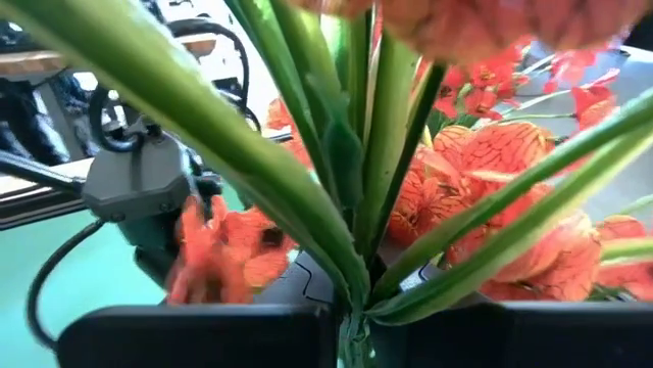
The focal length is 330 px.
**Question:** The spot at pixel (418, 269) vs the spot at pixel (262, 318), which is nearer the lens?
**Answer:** spot at pixel (262, 318)

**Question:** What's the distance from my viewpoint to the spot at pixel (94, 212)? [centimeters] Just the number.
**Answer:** 19.0

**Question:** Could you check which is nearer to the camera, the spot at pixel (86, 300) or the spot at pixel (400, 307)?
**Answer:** spot at pixel (400, 307)

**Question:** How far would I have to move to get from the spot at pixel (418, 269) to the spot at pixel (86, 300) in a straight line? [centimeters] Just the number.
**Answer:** 45.6

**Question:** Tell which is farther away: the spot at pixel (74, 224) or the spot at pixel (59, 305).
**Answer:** spot at pixel (74, 224)

